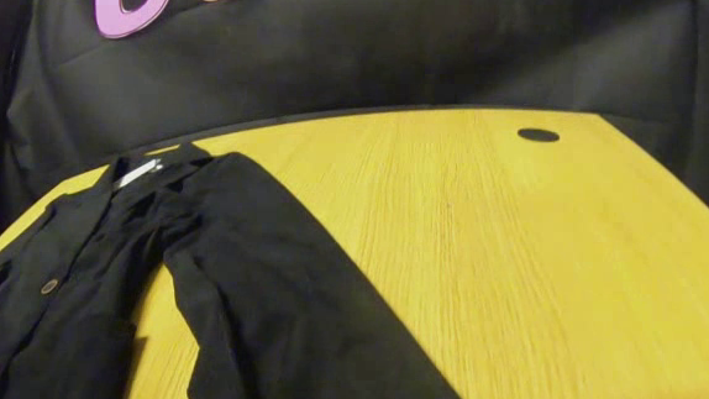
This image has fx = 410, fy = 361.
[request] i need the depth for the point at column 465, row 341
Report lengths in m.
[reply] 0.192 meters
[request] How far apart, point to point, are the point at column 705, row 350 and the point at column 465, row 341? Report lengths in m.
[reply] 0.144 meters
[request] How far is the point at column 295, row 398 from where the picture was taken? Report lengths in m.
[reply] 0.177 meters
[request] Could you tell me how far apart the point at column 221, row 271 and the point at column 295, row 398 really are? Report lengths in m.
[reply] 0.140 meters
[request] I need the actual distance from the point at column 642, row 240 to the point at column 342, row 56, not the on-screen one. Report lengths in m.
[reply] 0.707 meters
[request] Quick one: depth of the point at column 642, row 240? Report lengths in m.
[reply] 0.252 meters
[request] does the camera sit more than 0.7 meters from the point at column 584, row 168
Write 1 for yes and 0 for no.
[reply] 0
